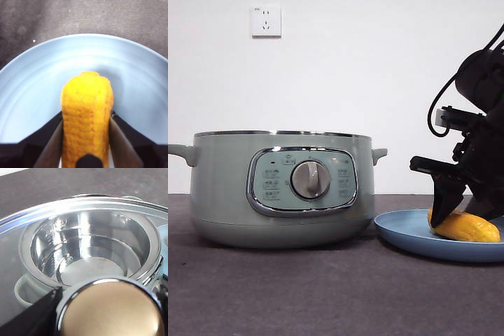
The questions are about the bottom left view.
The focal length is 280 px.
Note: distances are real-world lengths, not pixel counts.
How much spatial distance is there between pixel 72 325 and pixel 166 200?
711 millimetres

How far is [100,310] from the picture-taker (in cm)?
10.2

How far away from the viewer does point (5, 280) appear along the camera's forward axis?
1.909ft

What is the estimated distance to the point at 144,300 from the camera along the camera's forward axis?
4.12 inches

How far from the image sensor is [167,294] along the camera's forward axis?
4.60 inches

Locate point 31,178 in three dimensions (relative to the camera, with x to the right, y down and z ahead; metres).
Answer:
(-0.157, -0.221, 0.863)

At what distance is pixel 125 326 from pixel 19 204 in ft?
2.36

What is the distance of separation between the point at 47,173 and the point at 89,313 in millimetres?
827

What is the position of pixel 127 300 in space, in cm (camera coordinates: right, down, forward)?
(1.6, 1.8, 10.4)

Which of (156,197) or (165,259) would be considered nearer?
(165,259)

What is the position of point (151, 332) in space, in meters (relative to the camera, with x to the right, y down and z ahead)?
(0.023, 0.028, 0.098)

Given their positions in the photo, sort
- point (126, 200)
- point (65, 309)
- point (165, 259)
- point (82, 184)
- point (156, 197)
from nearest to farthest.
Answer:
1. point (65, 309)
2. point (126, 200)
3. point (165, 259)
4. point (156, 197)
5. point (82, 184)

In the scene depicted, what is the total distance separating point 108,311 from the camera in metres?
0.10

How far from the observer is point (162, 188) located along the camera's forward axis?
793 millimetres

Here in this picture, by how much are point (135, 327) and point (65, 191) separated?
2.426 feet

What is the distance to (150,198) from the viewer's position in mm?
762

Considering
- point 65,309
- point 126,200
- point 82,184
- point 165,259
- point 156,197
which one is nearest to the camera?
point 65,309

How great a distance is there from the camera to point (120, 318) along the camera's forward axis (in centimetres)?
10.0

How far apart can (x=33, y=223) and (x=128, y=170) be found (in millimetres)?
732

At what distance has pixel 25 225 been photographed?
0.19 metres

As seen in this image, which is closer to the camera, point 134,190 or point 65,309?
point 65,309

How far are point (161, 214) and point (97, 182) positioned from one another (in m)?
0.66
